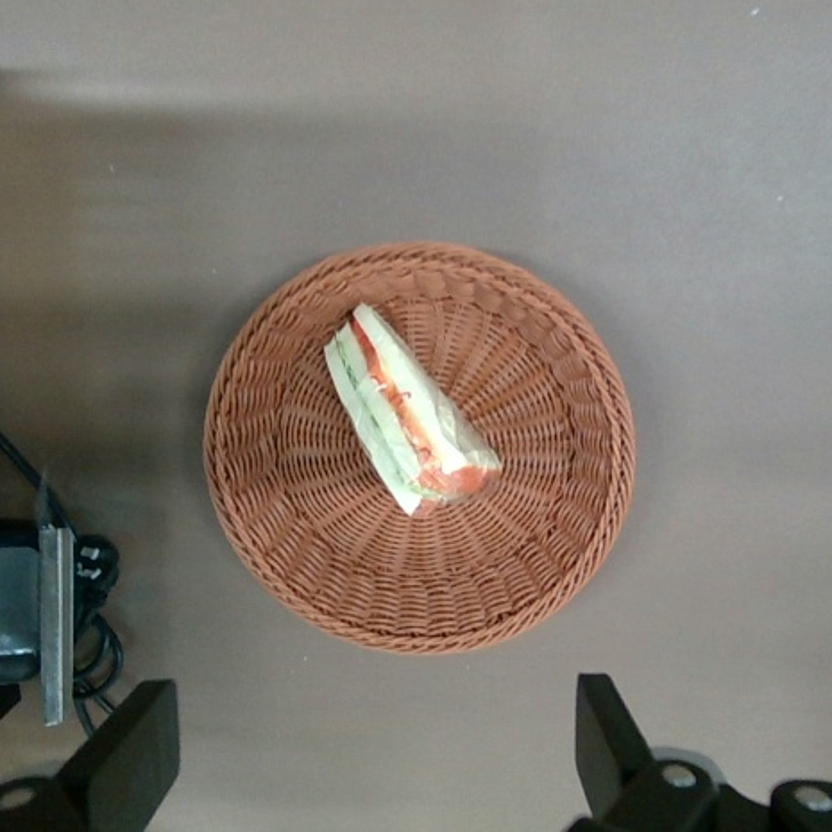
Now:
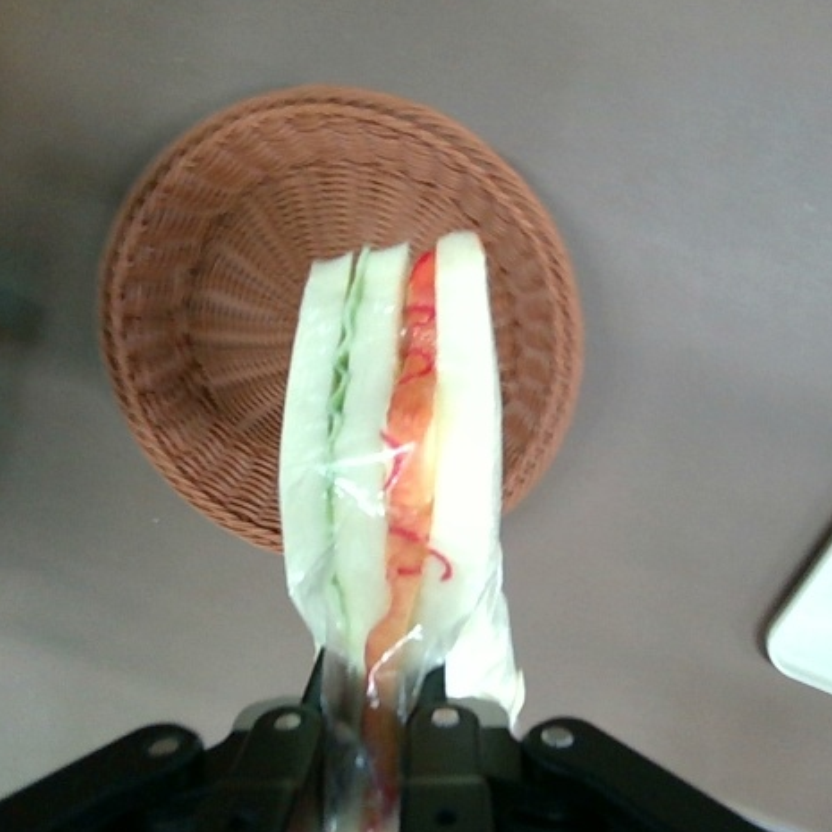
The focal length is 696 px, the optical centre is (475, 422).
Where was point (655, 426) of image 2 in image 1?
[714, 432]
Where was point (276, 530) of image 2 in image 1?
[413, 635]
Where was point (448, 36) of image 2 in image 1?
[422, 174]
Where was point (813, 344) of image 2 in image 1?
[830, 312]
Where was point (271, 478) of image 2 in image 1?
[393, 590]
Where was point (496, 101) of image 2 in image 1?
[479, 210]
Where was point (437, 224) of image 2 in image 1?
[464, 328]
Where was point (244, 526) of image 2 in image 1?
[385, 640]
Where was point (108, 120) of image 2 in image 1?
[171, 339]
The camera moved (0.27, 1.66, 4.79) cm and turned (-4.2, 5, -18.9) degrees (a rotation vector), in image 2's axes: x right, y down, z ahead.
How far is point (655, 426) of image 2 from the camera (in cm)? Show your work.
Same point in image 1: (714, 432)
Lens distortion: small
Corrected for the turn = (714, 432) rotated by (4.2, -5, 18.9) degrees = (641, 447)
Disparity in y = 447 − 426 = 21 px
Pixels from centre = 447 − 422 = 25 px
Depth = (focal length × move down − pixels from centre × move ahead) / disparity = (696 × 1.66 − 25 × 4.79) / 21 = (1155.36 − 119.75) / 21 = 1035.61 / 21 = 49.3 cm
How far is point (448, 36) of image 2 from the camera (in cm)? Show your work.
Same point in image 1: (422, 174)
Lens distortion: small
Corrected for the turn = (422, 174) rotated by (4.2, -5, 18.9) degrees = (454, 100)
Disparity in y = 100 − 36 = 64 px
Pixels from centre = 100 − 422 = -322 px
Depth = (focal length × move down − pixels from centre × move ahead) / disparity = (696 × 1.66 − (-322) × 4.79) / 64 = (1155.36 − (-1542.38)) / 64 = 2697.74 / 64 = 42.2 cm
